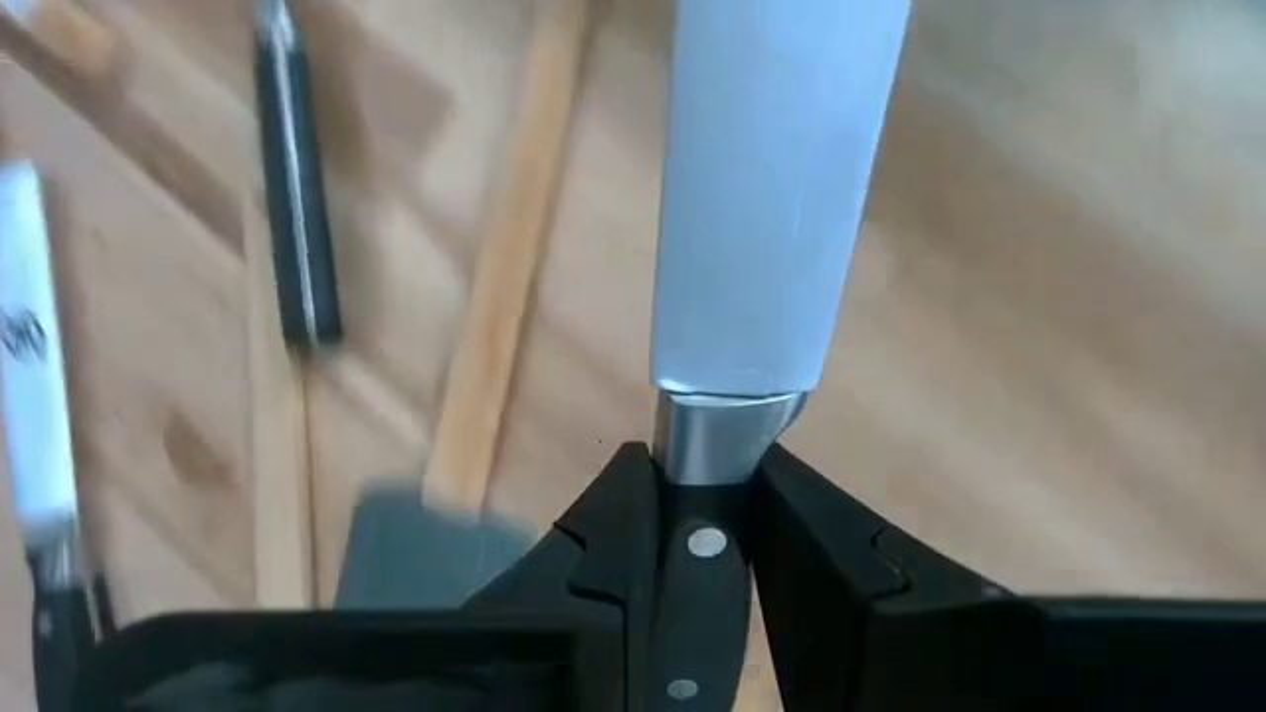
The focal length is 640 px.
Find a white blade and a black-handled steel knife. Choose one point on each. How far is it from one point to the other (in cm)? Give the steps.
White blade: pixel (784, 62), depth ≈ 7.0 cm
Black-handled steel knife: pixel (36, 414), depth ≈ 22.7 cm
Difference across the image ≈ 24.0 cm
Depth difference = 22.7 − 7.0 = 15.7 cm
Straight-line distance = √(difference across the image² + depth difference²) = √(24.0² + 15.7²) = 28.7 cm
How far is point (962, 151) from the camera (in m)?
0.173
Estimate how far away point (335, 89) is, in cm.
21.2
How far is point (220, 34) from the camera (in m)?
0.222
